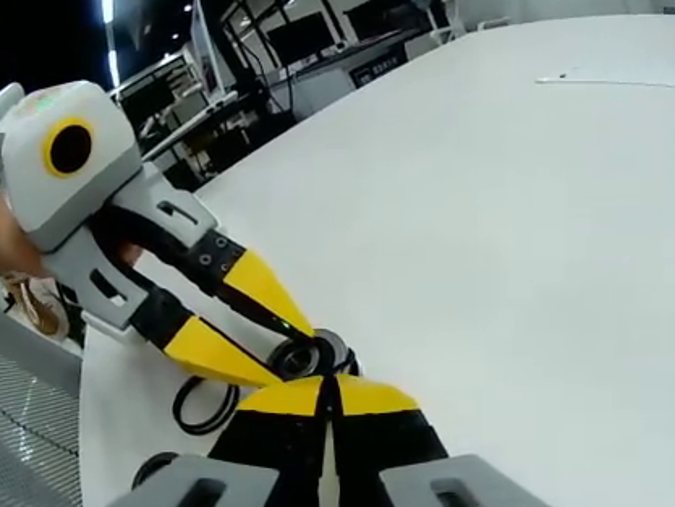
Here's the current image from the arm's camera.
Which sits further from the lens, the point at [531, 430] or the point at [562, 44]? Tell me briefly.
Looks like the point at [562, 44].

Which sits further from the lens, the point at [259, 305] or the point at [539, 18]? Tell me briefly.
Looks like the point at [539, 18].

Which sits further from the lens, the point at [52, 101] or the point at [93, 25]? Tell me briefly.
Looks like the point at [93, 25].

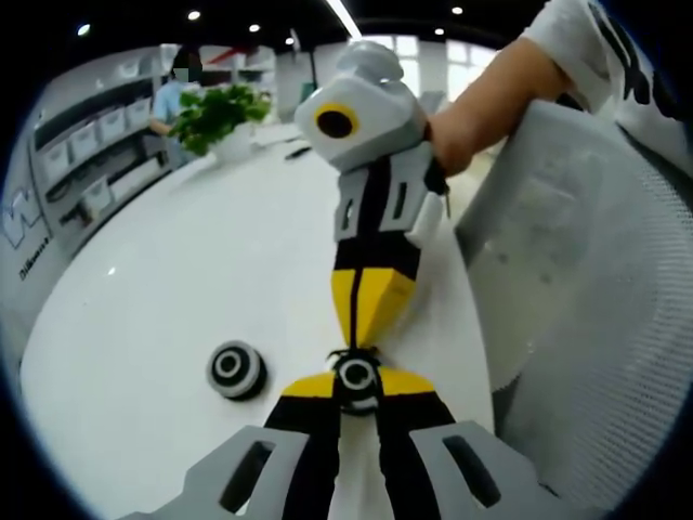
Which sits further from the lens, the point at [520, 166] or the point at [351, 369]? Tell me briefly.
Looks like the point at [520, 166].

Which sits further from the lens, the point at [447, 323] or the point at [351, 82]? Tell me briefly.
Looks like the point at [447, 323].

Which sits further from the lens, the point at [274, 209] or the point at [454, 235]? Tell me briefly.
Looks like the point at [274, 209].

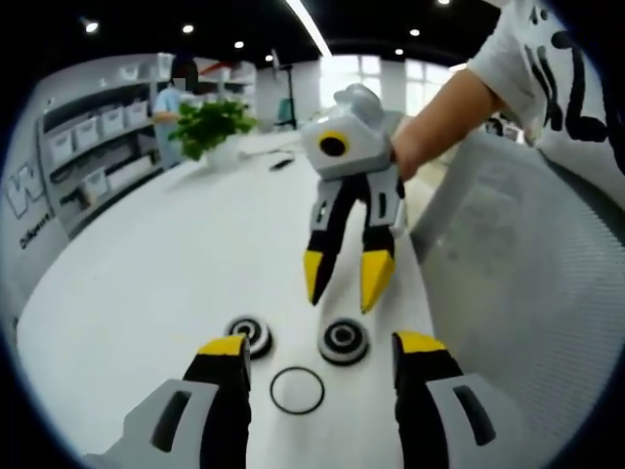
Which sits further from the lens, the point at [348, 283] or the point at [241, 389]? Tell me briefly.
Looks like the point at [348, 283].

Which sits further from the lens, the point at [337, 340] or the point at [317, 65]? Tell me briefly.
Looks like the point at [317, 65].

Which sits further from the lens, the point at [333, 166] or the point at [405, 73]? Tell me briefly.
Looks like the point at [405, 73].

